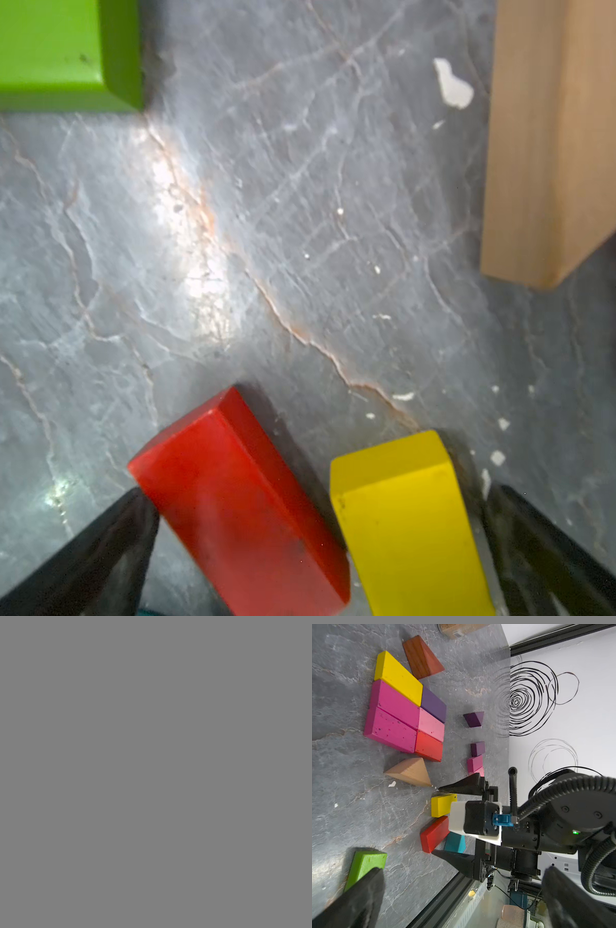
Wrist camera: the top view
How far to the side of the end effector does the yellow brick at (408, 522) lie (cm)? Number only. Positive means right.
2.0
Measure how far the red brick at (238, 501) sits above or below the gripper's centerline in the wrist view. (Unit: cm) Number only. Count up as positive.
1.1
How far off is the red brick at (238, 501) from whoever took this picture (cm)? Number only.
8.4
